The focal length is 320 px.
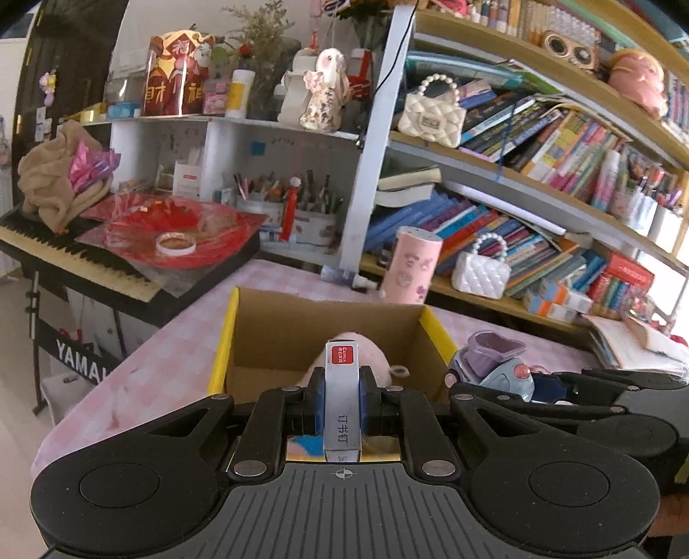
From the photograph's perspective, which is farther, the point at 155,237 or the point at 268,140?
the point at 268,140

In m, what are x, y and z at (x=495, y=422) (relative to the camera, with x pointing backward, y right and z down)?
(-0.078, 0.042, 0.035)

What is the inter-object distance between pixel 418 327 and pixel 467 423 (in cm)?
33.3

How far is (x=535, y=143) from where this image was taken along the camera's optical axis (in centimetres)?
57.1

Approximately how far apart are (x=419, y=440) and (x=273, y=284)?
22.53 inches

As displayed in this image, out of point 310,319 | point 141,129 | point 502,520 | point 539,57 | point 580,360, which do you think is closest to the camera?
point 502,520

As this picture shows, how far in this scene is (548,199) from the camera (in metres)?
0.638

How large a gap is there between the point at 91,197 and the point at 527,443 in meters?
1.006

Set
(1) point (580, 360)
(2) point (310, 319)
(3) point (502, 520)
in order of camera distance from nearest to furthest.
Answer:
1. (3) point (502, 520)
2. (2) point (310, 319)
3. (1) point (580, 360)

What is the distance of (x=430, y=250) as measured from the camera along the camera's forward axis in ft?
1.734

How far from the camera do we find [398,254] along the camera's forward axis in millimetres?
546

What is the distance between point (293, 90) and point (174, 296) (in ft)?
1.388

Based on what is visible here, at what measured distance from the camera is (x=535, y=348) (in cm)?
60.6

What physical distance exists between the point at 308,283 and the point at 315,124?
321 mm

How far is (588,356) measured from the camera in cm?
62.0

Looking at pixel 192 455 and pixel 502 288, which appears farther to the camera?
pixel 502 288

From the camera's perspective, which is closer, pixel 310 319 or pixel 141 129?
pixel 310 319

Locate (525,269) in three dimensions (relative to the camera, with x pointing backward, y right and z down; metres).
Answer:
(-0.689, 0.434, -0.066)

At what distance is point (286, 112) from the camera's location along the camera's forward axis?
0.526 meters

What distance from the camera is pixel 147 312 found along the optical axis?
0.457 m

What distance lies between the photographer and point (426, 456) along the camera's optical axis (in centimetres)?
6.3

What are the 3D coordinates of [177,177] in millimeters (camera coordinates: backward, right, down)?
(-761, -469, -332)

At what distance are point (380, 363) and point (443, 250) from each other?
46.4cm
